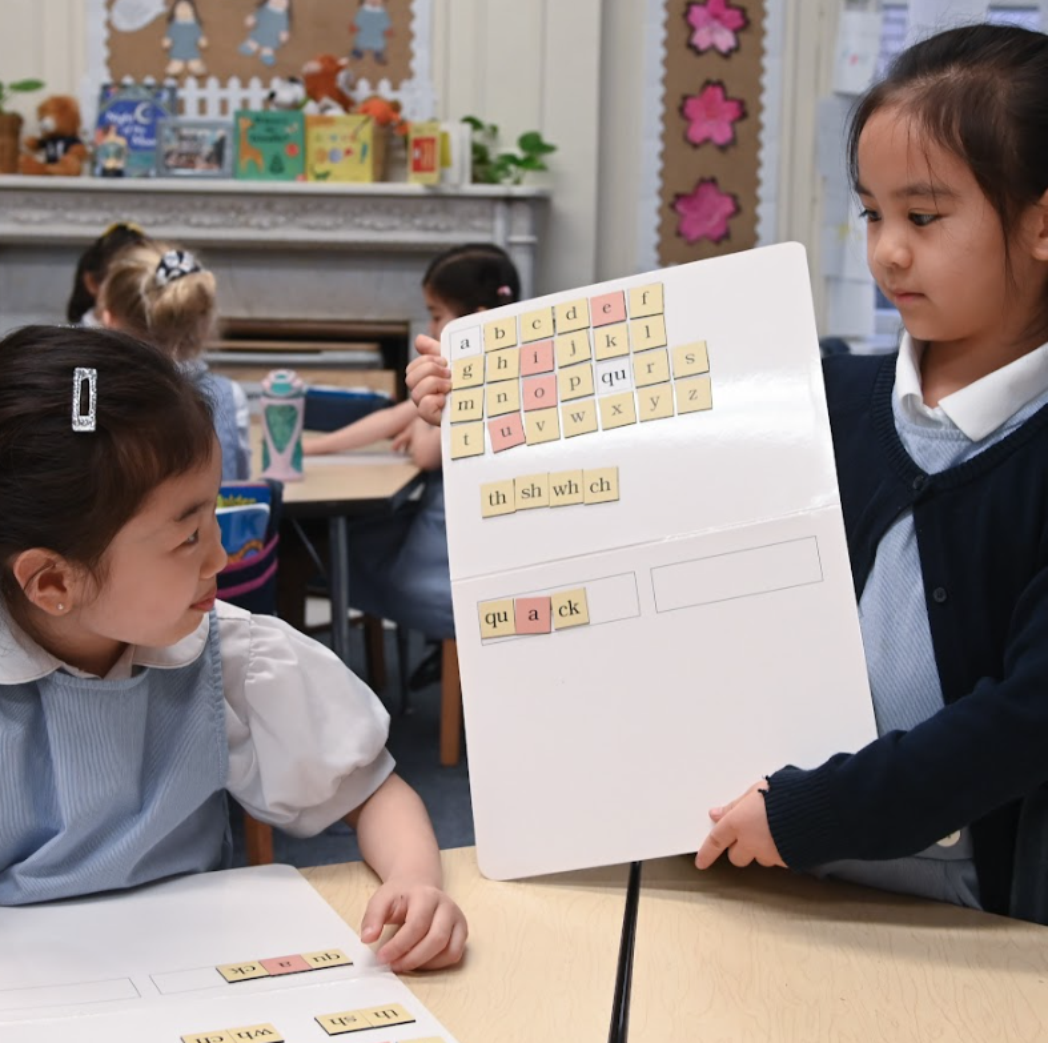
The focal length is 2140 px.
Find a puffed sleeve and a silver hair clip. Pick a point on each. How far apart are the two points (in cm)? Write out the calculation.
Puffed sleeve: pixel (296, 725), depth ≈ 162.3 cm
Silver hair clip: pixel (79, 398), depth ≈ 149.3 cm
Difference in the image plane ≈ 27.6 cm
Depth difference = 162.3 - 149.3 = 13.0 cm
Total distance = sqrt(difference in the image plane^2 + depth difference^2) = sqrt(27.6^2 + 13.0^2) = 30.5 cm
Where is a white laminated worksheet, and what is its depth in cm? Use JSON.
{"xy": [645, 558], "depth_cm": 155.4}
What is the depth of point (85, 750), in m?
1.552
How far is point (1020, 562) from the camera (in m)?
1.572
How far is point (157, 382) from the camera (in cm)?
154.2
